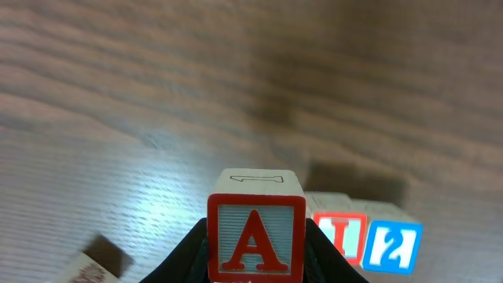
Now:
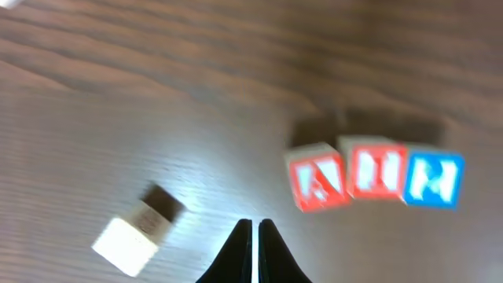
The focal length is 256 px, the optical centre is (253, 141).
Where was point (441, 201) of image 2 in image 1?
[400, 268]
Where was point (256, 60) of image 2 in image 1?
[216, 107]
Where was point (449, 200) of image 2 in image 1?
[407, 267]
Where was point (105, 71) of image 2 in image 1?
[46, 109]
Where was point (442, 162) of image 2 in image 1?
[403, 230]
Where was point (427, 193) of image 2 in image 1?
[386, 260]
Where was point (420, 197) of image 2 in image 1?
[379, 264]
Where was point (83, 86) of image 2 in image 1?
[18, 124]
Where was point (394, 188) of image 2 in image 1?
[354, 254]
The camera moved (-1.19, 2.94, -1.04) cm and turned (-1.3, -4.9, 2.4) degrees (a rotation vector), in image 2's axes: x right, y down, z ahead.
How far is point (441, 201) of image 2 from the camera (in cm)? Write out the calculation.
In image 1: (400, 268)
Lens distortion: small
With the camera's turn undone = (400, 268) rotated by (1.3, 4.9, -2.4) degrees = (434, 261)
Shift in y = 261 - 201 = 60 px
Pixels from centre = 261 - 141 = 120 px
Depth = (focal length · move down - pixels from centre · move ahead) / shift = (256 · 2.94 - 120 · (-1.04)) / 60 = (752.64 - (-124.8)) / 60 = 877.44 / 60 = 14.6 cm
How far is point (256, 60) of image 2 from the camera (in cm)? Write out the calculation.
In image 1: (216, 107)
Lens distortion: small
With the camera's turn undone = (216, 107) rotated by (1.3, 4.9, -2.4) degrees = (237, 103)
Shift in y = 103 - 60 = 43 px
Pixels from centre = 103 - 141 = -38 px
Depth = (focal length · move down - pixels from centre · move ahead) / shift = (256 · 2.94 - (-38) · (-1.04)) / 43 = (752.64 - 39.52) / 43 = 713.12 / 43 = 16.6 cm
